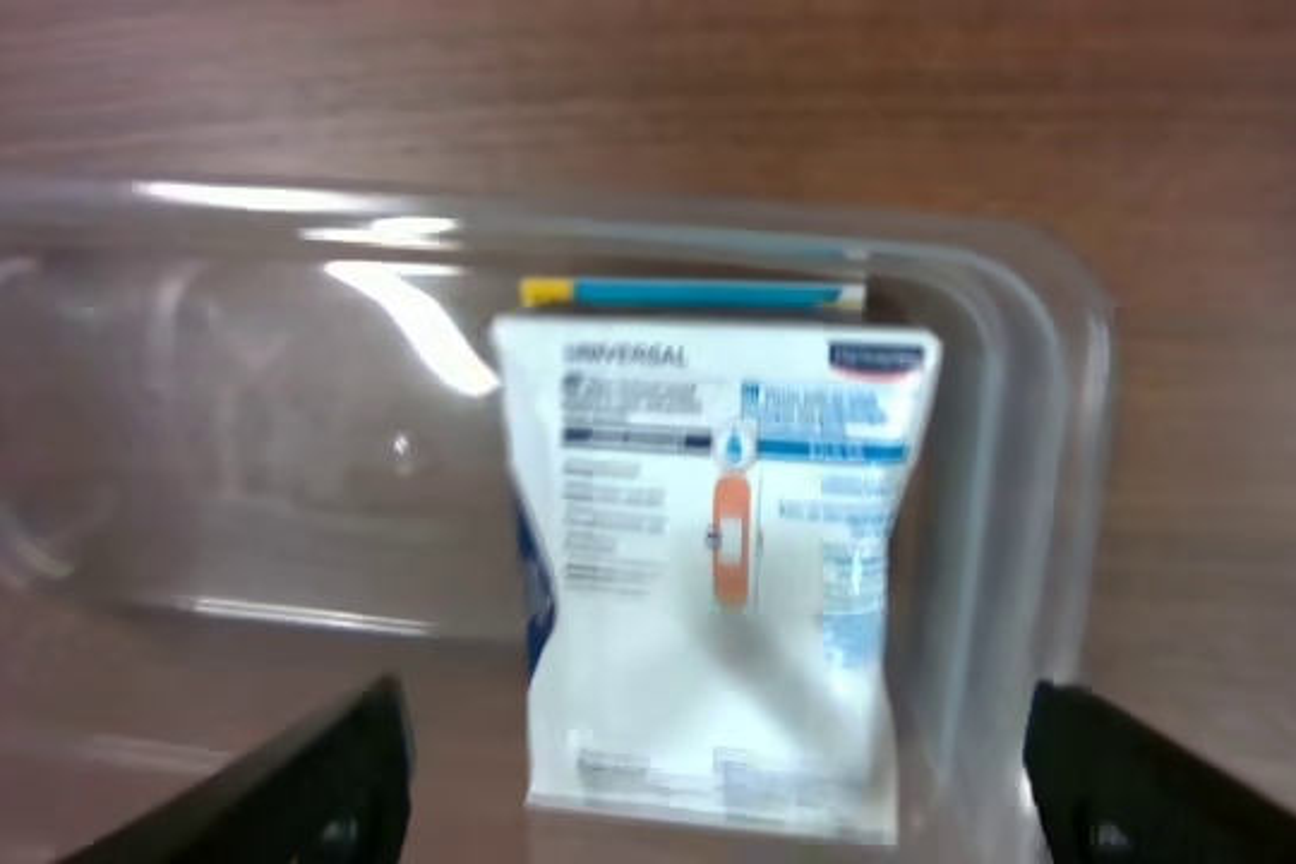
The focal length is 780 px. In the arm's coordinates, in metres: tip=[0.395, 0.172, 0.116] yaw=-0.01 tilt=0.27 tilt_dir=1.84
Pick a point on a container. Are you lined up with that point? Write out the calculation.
Container: pixel (248, 538)
Going straight down, the gripper lands at: (759, 580)
Gap right in the image ~ -0.164 m
Gap up in the image ~ -0.024 m (measured in the arm's xy plane; from this camera angle, the point appears above the landing spot)
Image right, in the arm's axes = (cos(yaw), sin(yaw)) = (cos(-0.01), sin(-0.01)) = (1.000, -0.010)
Image up, in the arm's axes = (-sin(yaw), cos(yaw)) = (0.010, 1.000)
Move = gap right * image right + gap up * image up = -0.164 * (1.000, -0.010) + (-0.024) * (0.010, 1.000) = (-0.164, -0.022) m
New position = tip + move = (0.395, 0.172) + (-0.164, -0.022) = (0.231, 0.150) m
Length of the move = sqrt((-0.164)**2 + (-0.022)**2) = 0.165 m
Lined up (within 0.02 m)? 0.165 >= 0.02, so no
